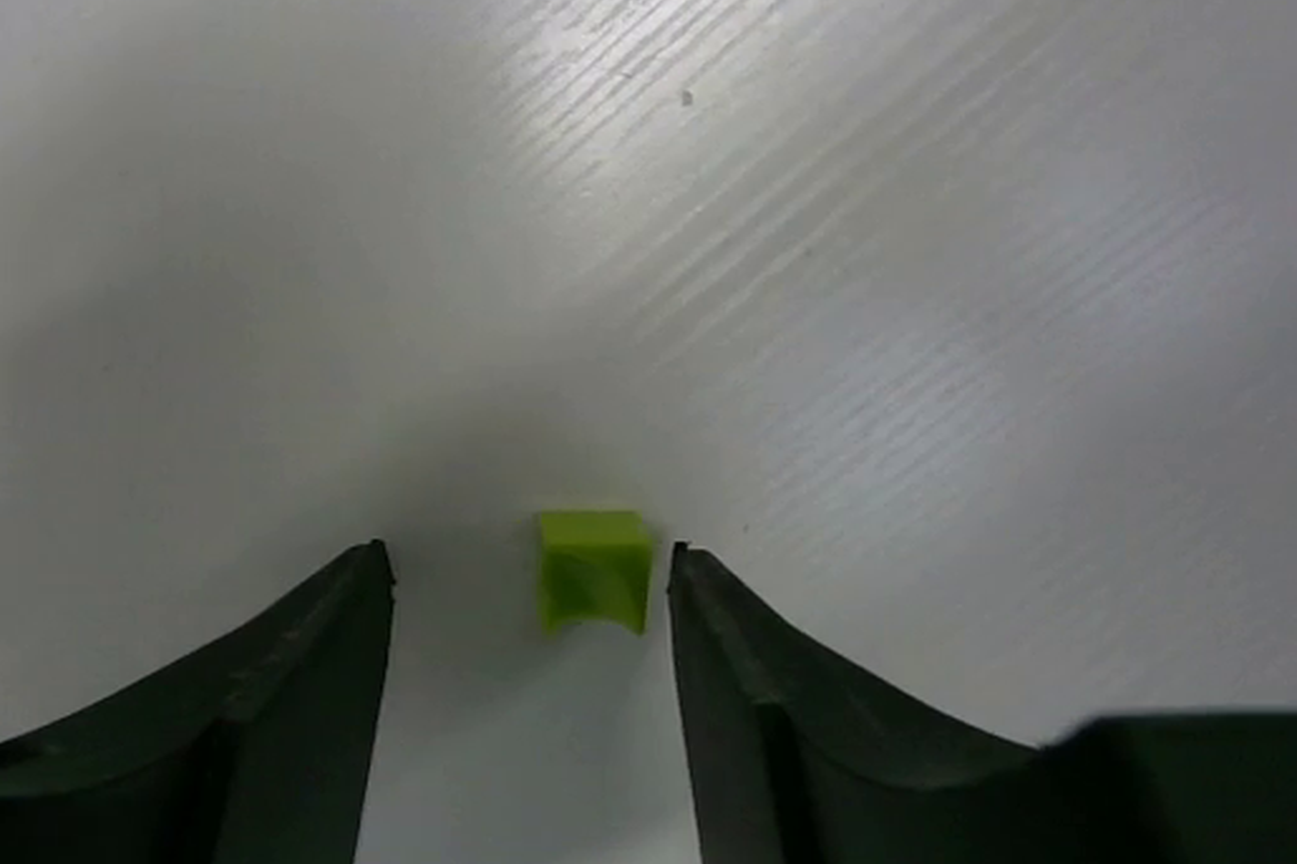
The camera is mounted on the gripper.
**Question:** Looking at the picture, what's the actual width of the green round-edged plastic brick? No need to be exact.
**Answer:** around 17 millimetres

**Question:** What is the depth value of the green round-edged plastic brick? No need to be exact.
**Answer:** around 146 millimetres

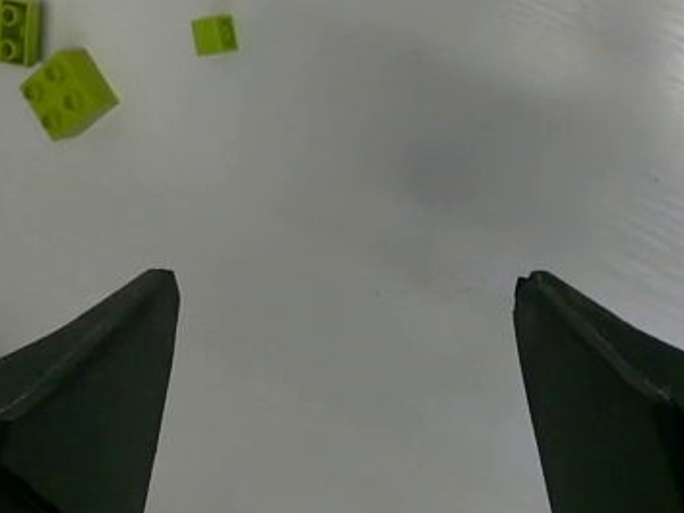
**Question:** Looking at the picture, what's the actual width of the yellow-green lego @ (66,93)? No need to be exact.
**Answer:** around 36 millimetres

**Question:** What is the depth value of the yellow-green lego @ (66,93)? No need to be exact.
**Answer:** around 350 millimetres

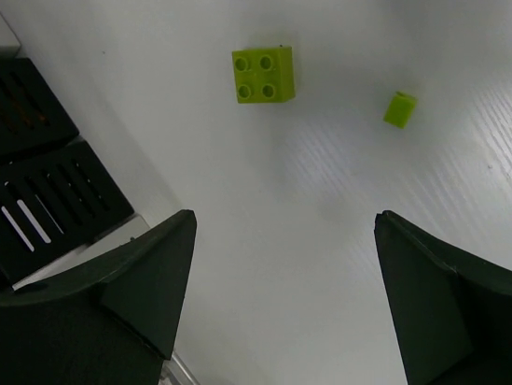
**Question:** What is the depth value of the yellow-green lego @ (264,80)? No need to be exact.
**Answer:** around 217 millimetres

